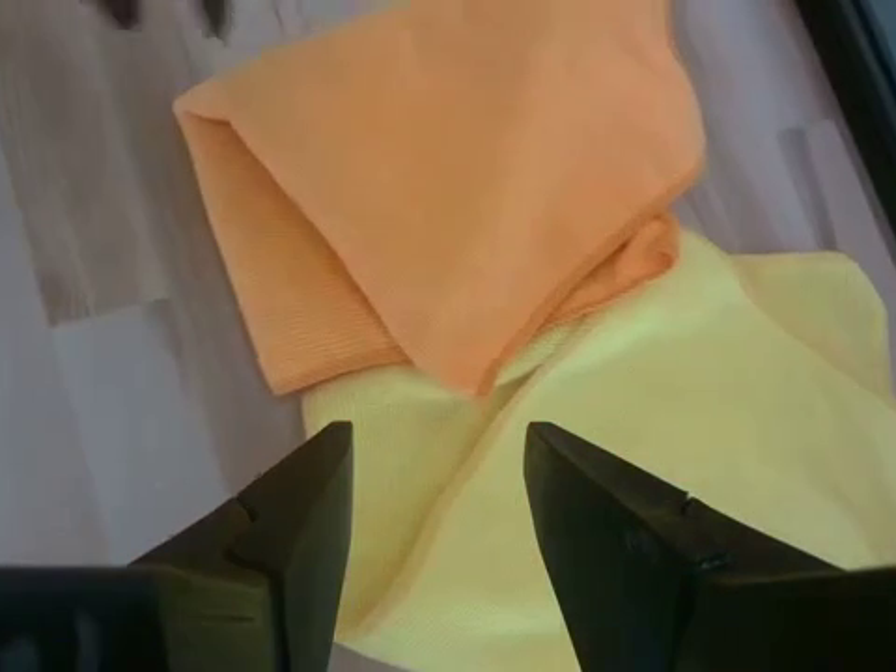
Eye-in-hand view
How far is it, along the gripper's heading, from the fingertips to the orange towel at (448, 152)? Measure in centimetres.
approx. 17.9 cm
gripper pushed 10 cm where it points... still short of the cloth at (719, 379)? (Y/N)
Y
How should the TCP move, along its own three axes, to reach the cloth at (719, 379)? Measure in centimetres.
13.7 cm right, then 5.4 cm down, then 14.8 cm forward
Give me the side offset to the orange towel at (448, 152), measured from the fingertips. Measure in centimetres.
1.7 cm right
